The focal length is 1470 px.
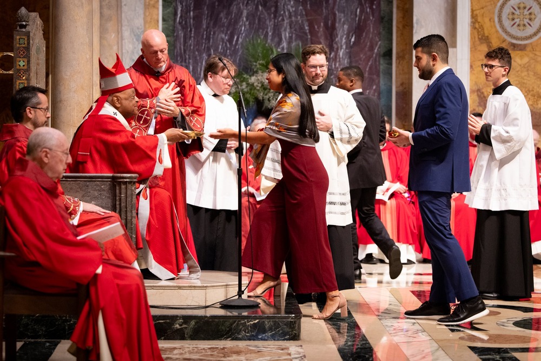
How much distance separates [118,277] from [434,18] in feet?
43.1

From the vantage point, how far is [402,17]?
20.3 meters

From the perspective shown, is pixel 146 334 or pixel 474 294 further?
pixel 474 294

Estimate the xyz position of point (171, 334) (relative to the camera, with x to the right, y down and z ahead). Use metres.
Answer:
(-0.57, 0.89, 8.52)

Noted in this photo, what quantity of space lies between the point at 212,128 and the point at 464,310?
3478mm

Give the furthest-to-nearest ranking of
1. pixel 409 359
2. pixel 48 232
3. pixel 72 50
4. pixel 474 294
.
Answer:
pixel 72 50 → pixel 474 294 → pixel 409 359 → pixel 48 232

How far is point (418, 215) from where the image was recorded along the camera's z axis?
675 inches

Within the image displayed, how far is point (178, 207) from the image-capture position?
1066 cm

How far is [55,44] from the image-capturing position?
13.7 meters

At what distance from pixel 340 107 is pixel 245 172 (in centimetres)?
479

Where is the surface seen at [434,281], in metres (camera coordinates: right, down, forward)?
(1.12, 0.69, 10.04)

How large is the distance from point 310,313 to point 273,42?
10.5 m

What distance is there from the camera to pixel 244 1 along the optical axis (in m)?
20.3

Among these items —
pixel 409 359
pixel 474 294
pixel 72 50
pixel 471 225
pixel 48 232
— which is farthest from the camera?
pixel 471 225

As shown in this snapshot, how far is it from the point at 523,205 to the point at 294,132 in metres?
2.88

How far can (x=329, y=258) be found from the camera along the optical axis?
375 inches

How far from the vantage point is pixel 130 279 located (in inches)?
267

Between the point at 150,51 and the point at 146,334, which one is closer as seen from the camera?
the point at 146,334

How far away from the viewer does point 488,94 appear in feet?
63.8

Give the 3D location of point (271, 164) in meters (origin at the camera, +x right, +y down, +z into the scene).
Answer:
(0.01, -0.12, 10.91)

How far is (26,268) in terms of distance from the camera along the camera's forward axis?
6.74 m

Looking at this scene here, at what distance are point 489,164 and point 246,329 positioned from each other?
13.0ft

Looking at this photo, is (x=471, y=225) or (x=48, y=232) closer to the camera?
(x=48, y=232)
